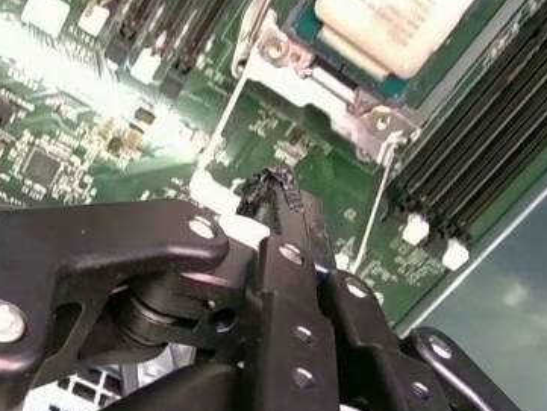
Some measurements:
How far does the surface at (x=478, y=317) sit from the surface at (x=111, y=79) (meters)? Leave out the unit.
0.162
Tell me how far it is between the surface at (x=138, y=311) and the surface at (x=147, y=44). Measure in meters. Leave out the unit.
0.119
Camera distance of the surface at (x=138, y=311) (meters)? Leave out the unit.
0.110
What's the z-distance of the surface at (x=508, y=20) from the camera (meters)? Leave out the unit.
0.215
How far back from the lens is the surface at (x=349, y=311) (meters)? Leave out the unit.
0.122
